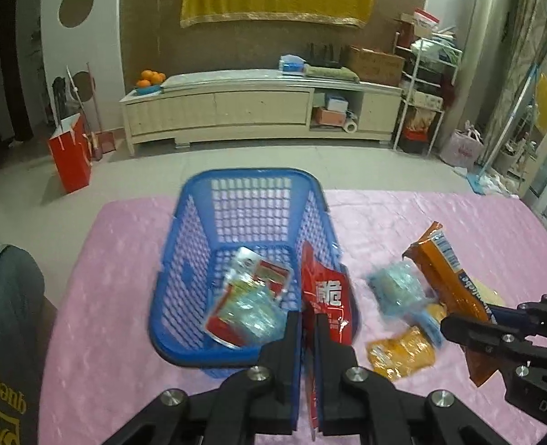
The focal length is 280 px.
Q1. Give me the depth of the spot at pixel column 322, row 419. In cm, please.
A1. 5.8 cm

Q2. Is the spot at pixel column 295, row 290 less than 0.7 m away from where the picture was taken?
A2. yes

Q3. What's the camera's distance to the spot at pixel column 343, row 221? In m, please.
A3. 0.487 m

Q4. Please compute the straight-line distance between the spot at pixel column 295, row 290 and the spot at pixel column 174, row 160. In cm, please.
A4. 133.3 cm

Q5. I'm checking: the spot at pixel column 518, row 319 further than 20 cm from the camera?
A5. no

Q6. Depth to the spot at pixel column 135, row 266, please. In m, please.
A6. 0.398 m

